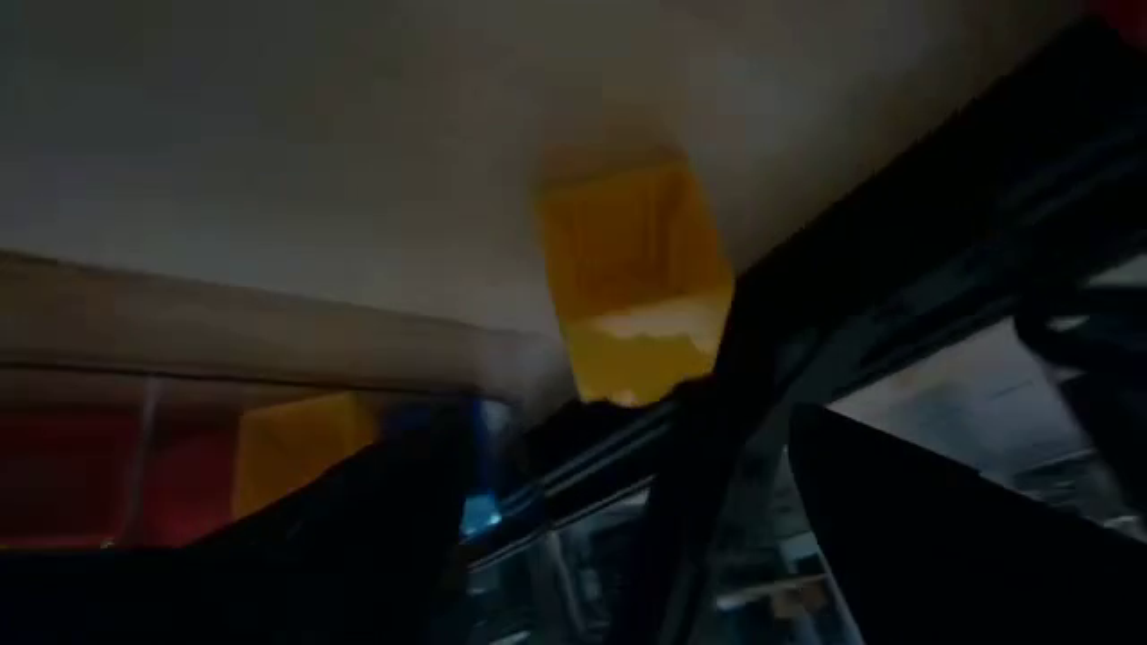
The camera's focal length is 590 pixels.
breadth of the short yellow block = 3cm
the short yellow block long side = 5cm
the short yellow block z-depth = 11cm
